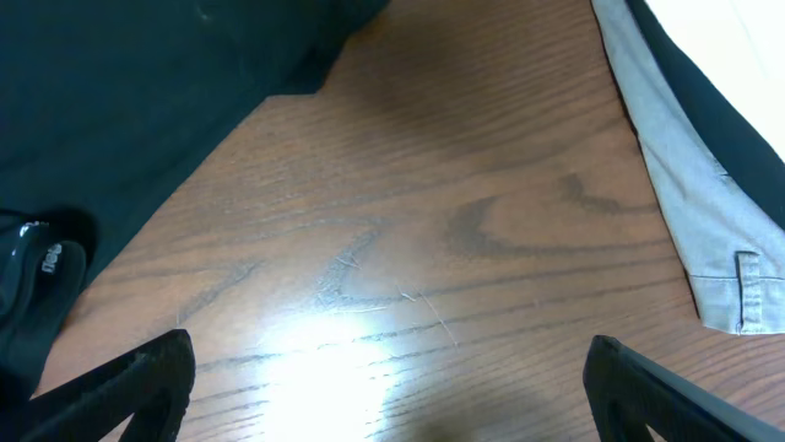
The dark cloth @ column 751, row 161 — how far ahead of the fingertips along the approach axis (centimeters)?
Answer: 15 cm
Where does the dark cloth @ column 751, row 161 sit, left or right, with respect to the gripper?
Answer: right
